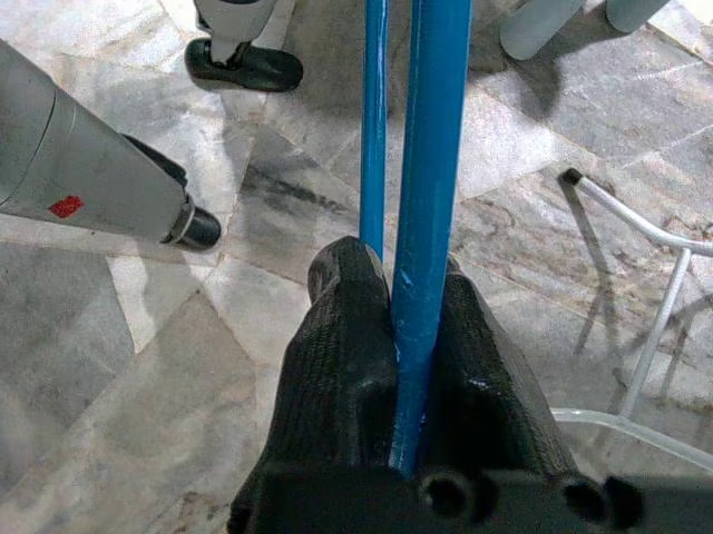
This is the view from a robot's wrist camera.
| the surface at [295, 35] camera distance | 75.0 cm |
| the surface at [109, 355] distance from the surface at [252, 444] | 27.2 cm |
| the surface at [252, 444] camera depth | 75.9 cm |
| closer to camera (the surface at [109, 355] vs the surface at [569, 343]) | the surface at [109, 355] |
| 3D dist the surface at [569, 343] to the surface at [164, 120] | 81.9 cm |
